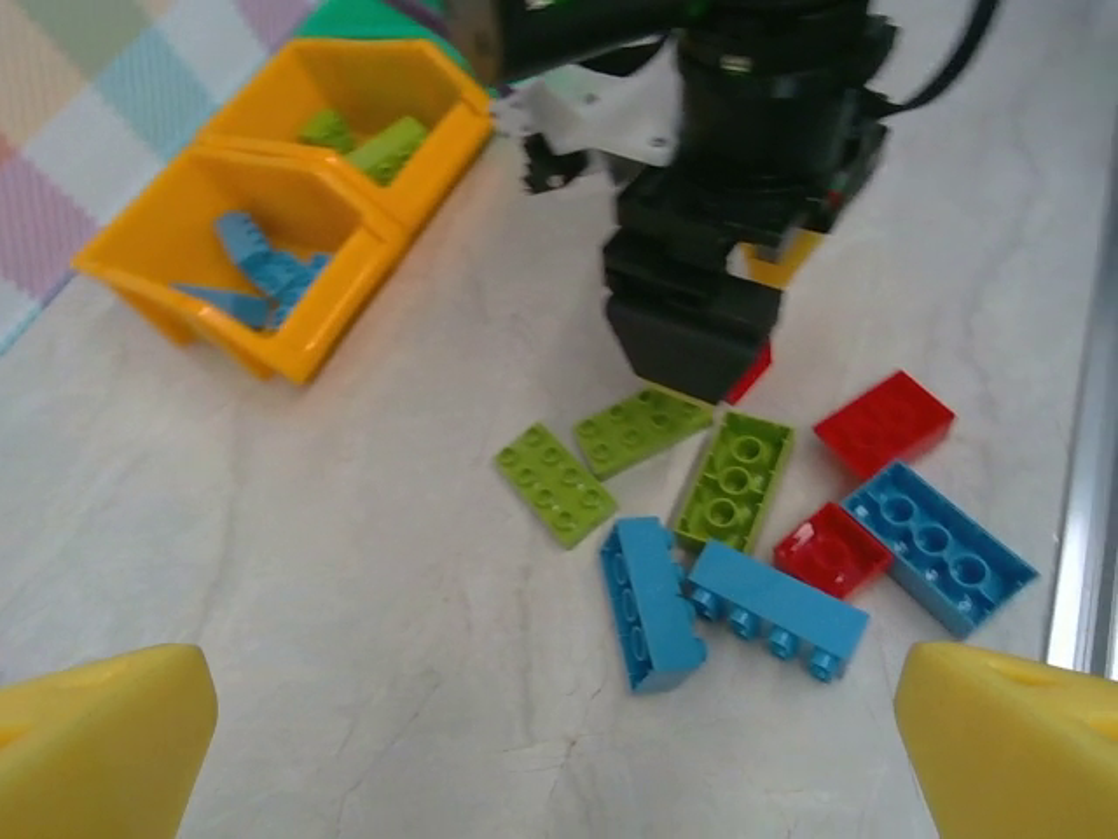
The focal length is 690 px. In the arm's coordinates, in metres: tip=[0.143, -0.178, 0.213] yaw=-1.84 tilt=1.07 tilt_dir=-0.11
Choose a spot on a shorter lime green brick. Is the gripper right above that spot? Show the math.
Shorter lime green brick: pixel (568, 499)
Going straight down, the gripper lands at: (701, 806)
Gap right in the image ≈ -0.046 m
Gap up in the image ≈ 0.129 m
Image right, in the arm's axes = (cos(yaw), sin(yaw)) = (cos(-1.84), sin(-1.84)) = (-0.266, -0.964)
Image up, in the arm's axes = (-sin(yaw), cos(yaw)) = (0.964, -0.266)
Move = gap right × image right + gap up × image up = -0.046 × (-0.266, -0.964) + 0.129 × (0.964, -0.266) = (0.137, 0.010) m
Goal = tip + move = (0.143, -0.178) + (0.137, 0.010) = (0.280, -0.168) m
Distance to move = √(0.137² + 0.010²) = 0.137 m
Lined up (within 0.02 m)? 0.137 ≥ 0.02, so no
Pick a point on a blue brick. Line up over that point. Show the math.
Blue brick: pixel (952, 567)
Going straight down, the gripper lands at: (701, 806)
Gap right in the image ≈ 0.104 m
Gap up in the image ≈ 0.074 m
Image right, in the arm's axes = (cos(yaw), sin(yaw)) = (cos(-1.84), sin(-1.84)) = (-0.266, -0.964)
Image up, in the arm's axes = (-sin(yaw), cos(yaw)) = (0.964, -0.266)
Move = gap right × image right + gap up × image up = 0.104 × (-0.266, -0.964) + 0.074 × (0.964, -0.266) = (0.044, -0.120) m
Goal = tip + move = (0.143, -0.178) + (0.044, -0.120) = (0.187, -0.298) m
Distance to move = √(0.044² + (-0.120)²) = 0.128 m
Lined up before the move (within 0.02 m)? 0.128 ≥ 0.02, so no
